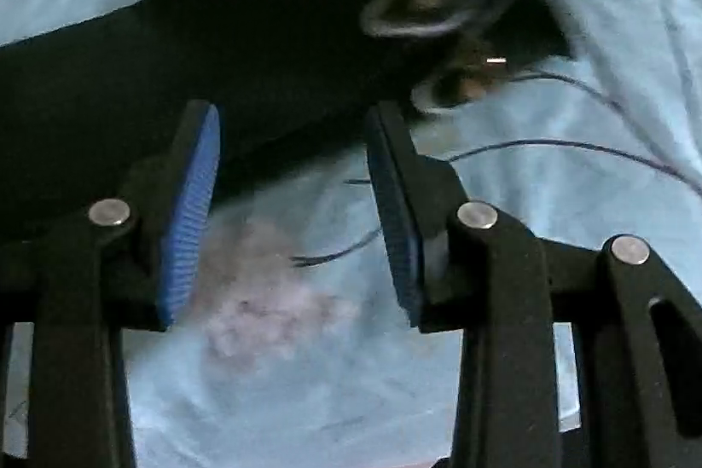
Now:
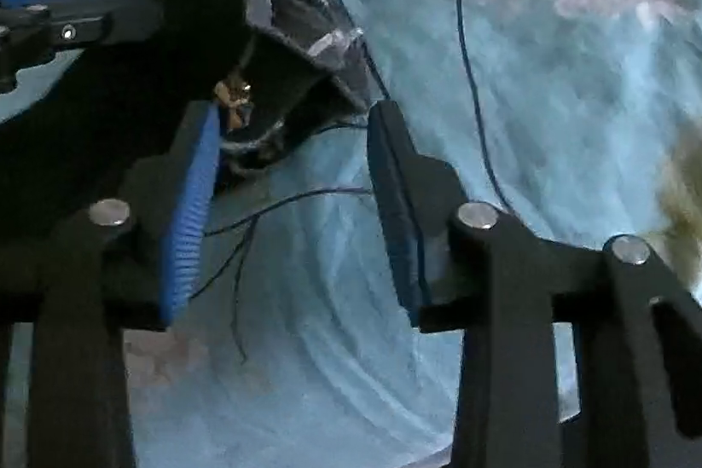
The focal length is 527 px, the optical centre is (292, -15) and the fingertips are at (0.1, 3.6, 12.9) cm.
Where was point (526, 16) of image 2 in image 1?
out of view
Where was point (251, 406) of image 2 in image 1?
[403, 369]
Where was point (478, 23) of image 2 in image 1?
out of view
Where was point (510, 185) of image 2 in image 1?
out of view
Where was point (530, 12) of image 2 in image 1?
out of view
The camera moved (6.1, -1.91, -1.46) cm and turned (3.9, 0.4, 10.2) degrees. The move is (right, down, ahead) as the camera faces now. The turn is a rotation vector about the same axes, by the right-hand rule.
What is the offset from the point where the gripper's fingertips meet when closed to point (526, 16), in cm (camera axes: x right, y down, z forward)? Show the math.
Match in image 1: out of view, so can't triangulate
Depth by eye ≈ 13.0 cm
Right of the camera ≈ 6.2 cm
Down from the camera ≈ 0.8 cm
From the fingertips = (right, down, depth) − fingertips = (6.2, 0.8, 13.0) − (0.1, 3.6, 12.9) = (6.1, -2.8, 0.1) cm
Between the fingers? no
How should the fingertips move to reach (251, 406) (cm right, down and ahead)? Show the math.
Match in image 1: (403, 369)
Lens distortion: too large to triangulate
Depth by eye ≈ 11.8 cm
Right of the camera ≈ -1.2 cm
Down from the camera ≈ 12.5 cm
From the fingertips = (right, down, depth) − fingertips = (-1.2, 12.5, 11.8) − (0.1, 3.6, 12.9) = (-1.3, 8.9, -1.1) cm
Between the fingers? no
